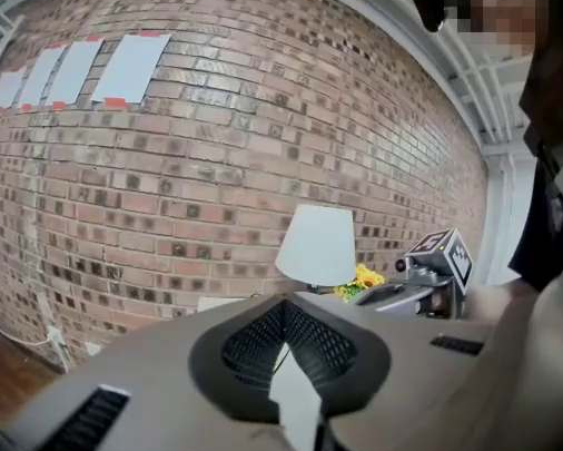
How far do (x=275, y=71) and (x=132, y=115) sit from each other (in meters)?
0.495

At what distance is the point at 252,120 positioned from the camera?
0.467 meters

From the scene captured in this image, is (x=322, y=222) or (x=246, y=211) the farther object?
(x=246, y=211)

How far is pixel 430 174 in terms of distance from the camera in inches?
33.24

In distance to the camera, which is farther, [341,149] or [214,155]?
[341,149]

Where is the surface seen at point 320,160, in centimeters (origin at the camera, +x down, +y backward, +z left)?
(-23.2, -57.0, -14.4)

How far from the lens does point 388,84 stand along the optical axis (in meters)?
0.623

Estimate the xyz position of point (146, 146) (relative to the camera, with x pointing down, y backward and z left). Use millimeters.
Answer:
(-224, -379, 399)

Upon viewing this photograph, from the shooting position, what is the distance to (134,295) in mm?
436

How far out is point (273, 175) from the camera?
20.62 inches

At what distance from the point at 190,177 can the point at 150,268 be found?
31.6 cm

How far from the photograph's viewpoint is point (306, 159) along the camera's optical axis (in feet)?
1.809

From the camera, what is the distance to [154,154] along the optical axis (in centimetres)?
39.3

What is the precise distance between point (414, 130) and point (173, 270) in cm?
133.6

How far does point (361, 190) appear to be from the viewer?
25.79 inches

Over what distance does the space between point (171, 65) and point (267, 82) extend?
0.331 m

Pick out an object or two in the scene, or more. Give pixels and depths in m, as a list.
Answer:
- lamp (316,246): 0.364 m

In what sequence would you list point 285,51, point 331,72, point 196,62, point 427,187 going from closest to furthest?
point 196,62, point 285,51, point 331,72, point 427,187
